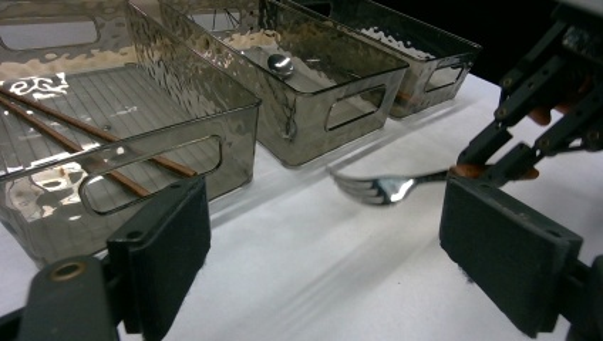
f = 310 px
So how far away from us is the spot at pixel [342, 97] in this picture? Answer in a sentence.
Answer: In camera coordinates, the spot at pixel [342, 97] has a depth of 26.1cm.
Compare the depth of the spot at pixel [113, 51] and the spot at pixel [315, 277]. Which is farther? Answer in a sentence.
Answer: Of the spot at pixel [113, 51] and the spot at pixel [315, 277], the one with the larger depth is the spot at pixel [113, 51].
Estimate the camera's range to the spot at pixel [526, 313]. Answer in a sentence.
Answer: The spot at pixel [526, 313] appears at a camera distance of 6.8cm.
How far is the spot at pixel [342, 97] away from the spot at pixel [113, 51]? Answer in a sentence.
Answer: A string stretched from the spot at pixel [342, 97] to the spot at pixel [113, 51] would measure 28.8cm.
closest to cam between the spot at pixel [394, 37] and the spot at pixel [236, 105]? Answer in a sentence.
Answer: Measured from the camera, the closer of the spot at pixel [394, 37] and the spot at pixel [236, 105] is the spot at pixel [236, 105].
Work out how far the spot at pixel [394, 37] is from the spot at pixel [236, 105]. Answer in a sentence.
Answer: The spot at pixel [394, 37] and the spot at pixel [236, 105] are 37.6cm apart.
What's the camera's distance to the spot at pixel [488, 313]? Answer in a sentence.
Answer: The distance between the lens and the spot at pixel [488, 313] is 20.1cm.
